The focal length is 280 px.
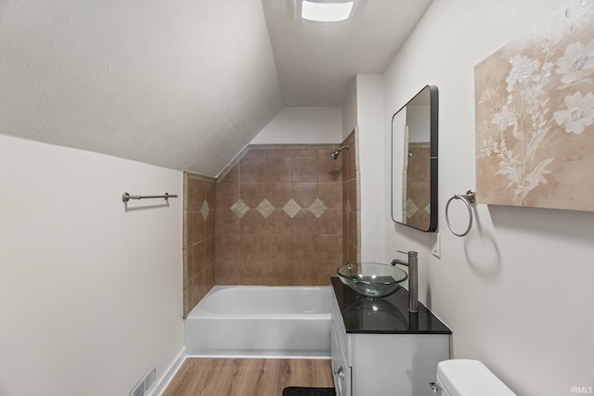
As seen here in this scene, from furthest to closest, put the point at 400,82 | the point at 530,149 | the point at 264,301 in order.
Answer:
the point at 264,301
the point at 400,82
the point at 530,149

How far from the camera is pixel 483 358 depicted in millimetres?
1092

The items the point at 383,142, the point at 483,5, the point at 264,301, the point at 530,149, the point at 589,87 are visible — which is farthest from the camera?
the point at 264,301

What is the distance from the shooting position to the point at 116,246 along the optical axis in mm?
1493

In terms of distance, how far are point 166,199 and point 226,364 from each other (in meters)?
1.46

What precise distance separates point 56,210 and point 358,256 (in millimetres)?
2027

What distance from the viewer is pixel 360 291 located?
5.60ft

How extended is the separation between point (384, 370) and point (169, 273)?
163 centimetres

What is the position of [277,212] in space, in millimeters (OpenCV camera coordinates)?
(-235, 175, 3271)

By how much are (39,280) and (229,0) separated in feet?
4.64

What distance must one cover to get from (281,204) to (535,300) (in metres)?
2.60

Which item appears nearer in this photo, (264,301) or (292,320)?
(292,320)

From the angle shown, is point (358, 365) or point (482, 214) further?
point (358, 365)

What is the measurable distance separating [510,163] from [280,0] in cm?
137

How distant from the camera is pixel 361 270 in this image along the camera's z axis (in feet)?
6.99

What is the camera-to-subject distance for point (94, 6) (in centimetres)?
82

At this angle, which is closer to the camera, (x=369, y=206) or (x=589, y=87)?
(x=589, y=87)

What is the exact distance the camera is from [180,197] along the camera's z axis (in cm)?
235

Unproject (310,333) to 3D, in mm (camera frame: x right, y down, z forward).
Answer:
(116, 1170, 2400)

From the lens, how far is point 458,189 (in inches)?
50.0

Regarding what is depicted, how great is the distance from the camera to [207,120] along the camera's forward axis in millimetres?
1965

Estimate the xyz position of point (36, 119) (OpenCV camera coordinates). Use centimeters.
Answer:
(-91, -28, 97)

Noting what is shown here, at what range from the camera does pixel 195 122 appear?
1.86 metres
